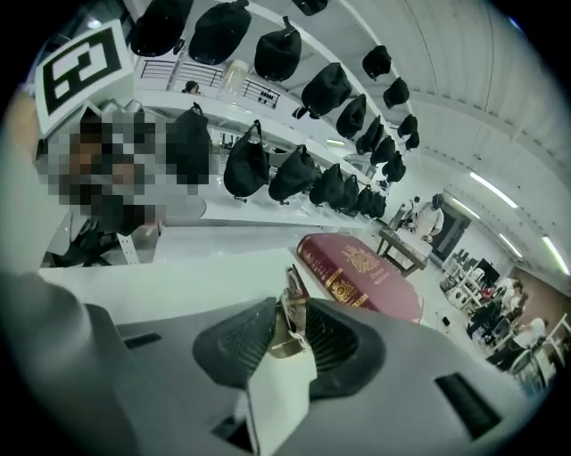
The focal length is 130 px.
Say the depth of the book located at [361, 272]. Answer: 19.0 centimeters
Which one's nearer, the spot at [406, 303] or the spot at [258, 205]? Answer: The spot at [406, 303]
Depth estimate for the spot at [259, 177], please. Answer: 45.3 centimeters
Tell me the distance between the book located at [361, 272] and the spot at [315, 159]. Answer: 64.5 centimeters
Which is nearer in depth, the spot at [315, 159] or the spot at [382, 192]? Answer: The spot at [315, 159]
